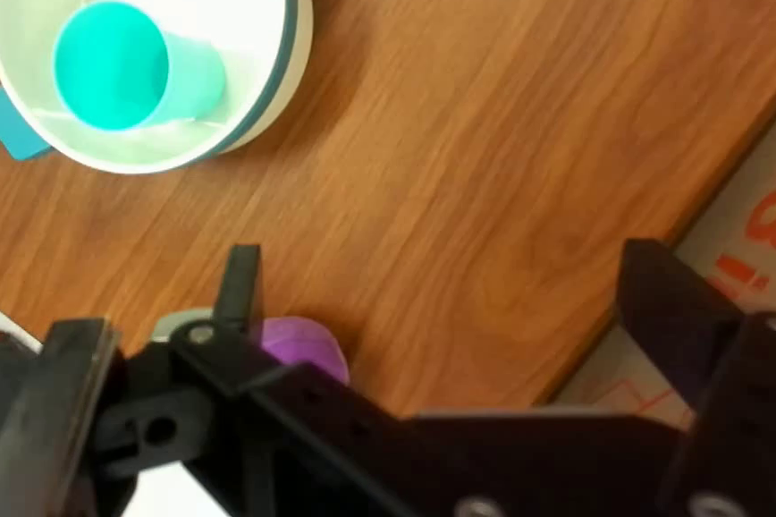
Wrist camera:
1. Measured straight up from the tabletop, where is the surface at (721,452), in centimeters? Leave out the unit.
20.2
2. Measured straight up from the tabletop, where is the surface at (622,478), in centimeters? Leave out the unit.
20.1
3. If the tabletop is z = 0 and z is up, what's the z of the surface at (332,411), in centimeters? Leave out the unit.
20.3
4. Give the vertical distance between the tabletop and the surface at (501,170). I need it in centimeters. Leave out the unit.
0.0
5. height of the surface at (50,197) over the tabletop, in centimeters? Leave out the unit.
0.0
